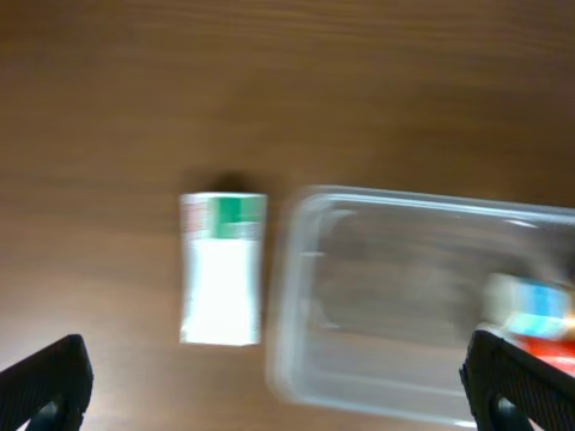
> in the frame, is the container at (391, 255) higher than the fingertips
yes
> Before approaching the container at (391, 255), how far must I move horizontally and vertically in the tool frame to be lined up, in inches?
3.6 in right, then 3.9 in down
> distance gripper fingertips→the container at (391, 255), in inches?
around 9.6 in
